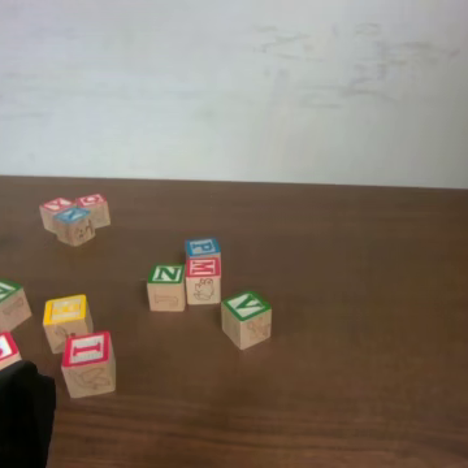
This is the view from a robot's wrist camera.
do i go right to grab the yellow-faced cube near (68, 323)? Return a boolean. False
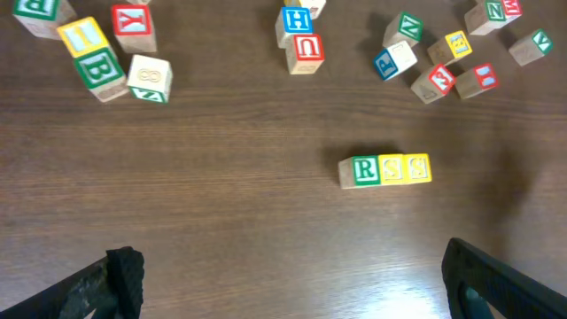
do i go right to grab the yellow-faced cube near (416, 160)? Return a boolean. True
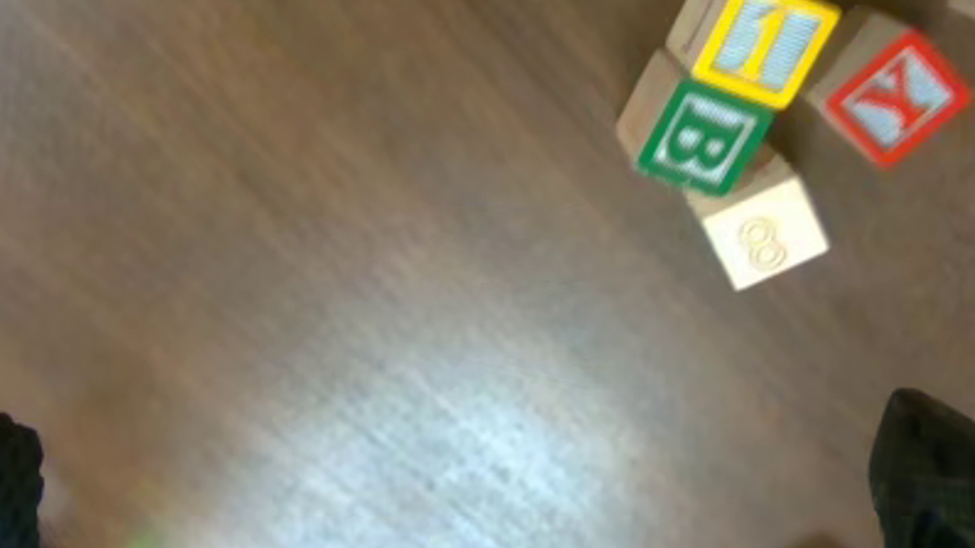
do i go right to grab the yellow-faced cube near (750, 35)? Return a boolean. True
